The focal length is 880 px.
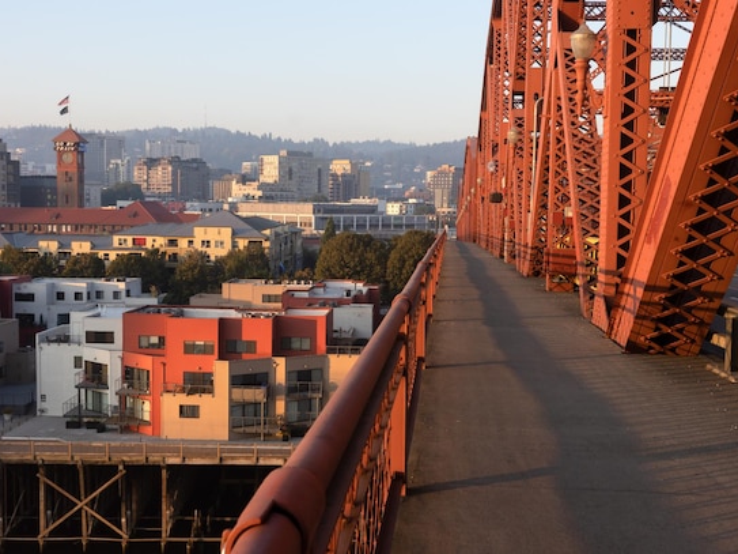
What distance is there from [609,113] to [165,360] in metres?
34.3

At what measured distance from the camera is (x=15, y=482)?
39929 millimetres

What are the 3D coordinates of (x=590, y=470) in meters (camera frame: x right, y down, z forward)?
(1.40, 1.22, 5.52)

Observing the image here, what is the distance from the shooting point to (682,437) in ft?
20.8

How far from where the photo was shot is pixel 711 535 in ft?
14.3

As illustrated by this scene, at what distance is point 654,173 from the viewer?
841cm

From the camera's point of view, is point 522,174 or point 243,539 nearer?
point 243,539

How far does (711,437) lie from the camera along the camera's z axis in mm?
6335

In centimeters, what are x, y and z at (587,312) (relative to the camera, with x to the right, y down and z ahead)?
(344, 55, 1369)

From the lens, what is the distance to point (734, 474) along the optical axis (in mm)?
5424

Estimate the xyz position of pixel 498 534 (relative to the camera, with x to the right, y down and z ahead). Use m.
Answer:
(0.64, 1.28, 4.35)

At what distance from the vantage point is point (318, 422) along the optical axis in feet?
8.26

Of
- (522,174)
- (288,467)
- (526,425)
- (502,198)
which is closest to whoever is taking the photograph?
(288,467)

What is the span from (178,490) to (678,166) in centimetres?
3435

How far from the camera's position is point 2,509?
127ft

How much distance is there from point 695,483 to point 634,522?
2.82ft

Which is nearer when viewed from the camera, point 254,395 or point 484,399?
point 484,399

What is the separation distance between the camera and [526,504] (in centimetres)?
481

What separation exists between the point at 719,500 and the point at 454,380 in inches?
147

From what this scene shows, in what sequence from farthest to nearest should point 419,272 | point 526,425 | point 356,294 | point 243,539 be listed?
point 356,294 → point 419,272 → point 526,425 → point 243,539

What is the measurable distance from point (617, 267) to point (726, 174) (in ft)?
11.6

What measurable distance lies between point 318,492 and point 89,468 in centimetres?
4066

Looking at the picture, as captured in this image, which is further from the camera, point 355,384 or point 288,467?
point 355,384
